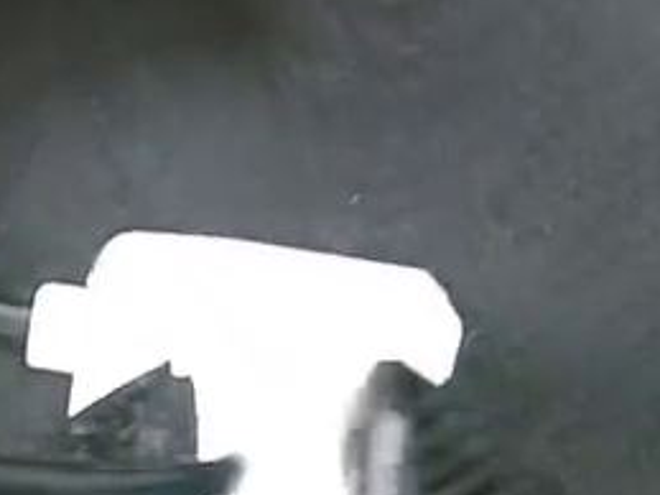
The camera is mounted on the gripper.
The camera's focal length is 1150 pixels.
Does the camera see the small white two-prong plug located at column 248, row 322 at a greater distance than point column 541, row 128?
No
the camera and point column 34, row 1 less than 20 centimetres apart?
Yes
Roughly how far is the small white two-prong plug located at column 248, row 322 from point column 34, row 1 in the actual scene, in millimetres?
approx 53 millimetres
